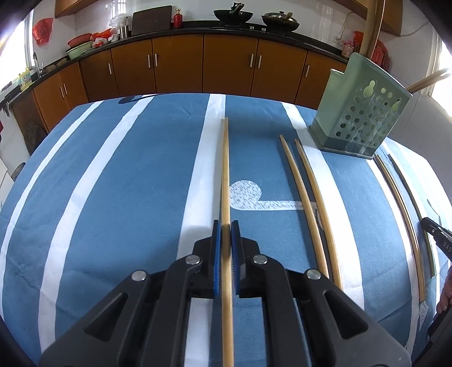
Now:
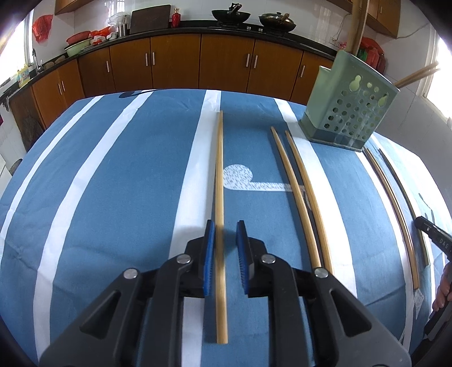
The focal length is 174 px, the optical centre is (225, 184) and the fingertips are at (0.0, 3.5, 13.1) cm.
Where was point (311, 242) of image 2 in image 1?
[322, 264]
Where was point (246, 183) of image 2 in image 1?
[254, 202]
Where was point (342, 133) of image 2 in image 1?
[354, 141]
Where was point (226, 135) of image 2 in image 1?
[232, 145]
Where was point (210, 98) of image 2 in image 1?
[214, 104]
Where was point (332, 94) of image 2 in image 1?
[345, 101]
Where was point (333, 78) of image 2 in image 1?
[347, 83]
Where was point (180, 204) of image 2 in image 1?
[184, 226]
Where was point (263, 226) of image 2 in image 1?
[273, 250]
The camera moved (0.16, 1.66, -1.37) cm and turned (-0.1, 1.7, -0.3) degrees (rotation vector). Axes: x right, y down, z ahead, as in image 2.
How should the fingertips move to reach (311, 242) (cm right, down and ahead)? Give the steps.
Same point in image 1: (322, 264)
Lens distortion: too large to triangulate
Estimated depth ≈ 13.1 cm
Right of the camera ≈ 7.4 cm
Down from the camera ≈ 5.0 cm
From the fingertips = (right, down, depth) - fingertips = (7.4, 5.0, 13.1) - (0.0, 3.5, 13.1) = (7.4, 1.5, 0.0) cm
Between the fingers? no
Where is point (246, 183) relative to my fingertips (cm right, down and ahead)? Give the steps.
Same point in image 1: (254, 202)
Lens distortion: small
Without the rotation = (254, 202) rotated by (0.1, -1.7, 0.3) degrees = (249, 202)
Shift in y = 202 - 183 = 19 px
Pixels from centre = 202 - 184 = 18 px
Depth = (focal length * move down - pixels from centre * move ahead) / shift = (174 * 1.66 - 18 * (-1.37)) / 19 = (288.84 - (-24.66)) / 19 = 313.5 / 19 = 16.5 cm
Right of the camera = (x - centre x) * depth / focal length = (246 - 225) * 16.5 / 174 = 2.0 cm
Down from the camera = (y - centre y) * depth / focal length = (183 - 184) * 16.5 / 174 = -0.1 cm
From the fingertips = (right, down, depth) - fingertips = (2.0, -0.1, 16.5) - (0.0, 3.5, 13.1) = (2.0, -3.6, 3.4) cm
Between the fingers? no
